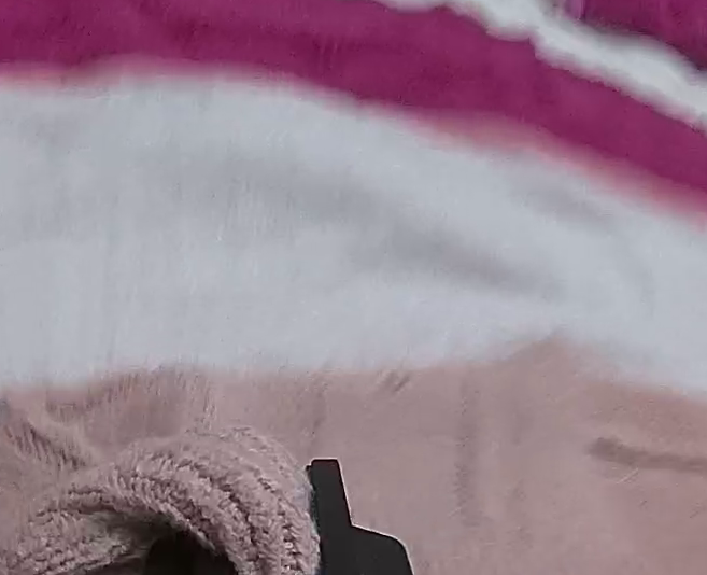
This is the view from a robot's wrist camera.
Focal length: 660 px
* **pixel column 513, row 123 vs pixel column 250, row 538 farther:** Pixel column 513, row 123
* **depth of pixel column 113, row 332:** 17.0cm
* **pixel column 502, row 440 depth value:** 19.3cm
* **deeper of pixel column 395, row 499 and pixel column 474, row 34:** Pixel column 474, row 34
* **3D dist pixel column 113, row 332 to pixel column 395, row 499:** 8.7cm
* **pixel column 645, row 274 depth from viewpoint:** 29.0cm
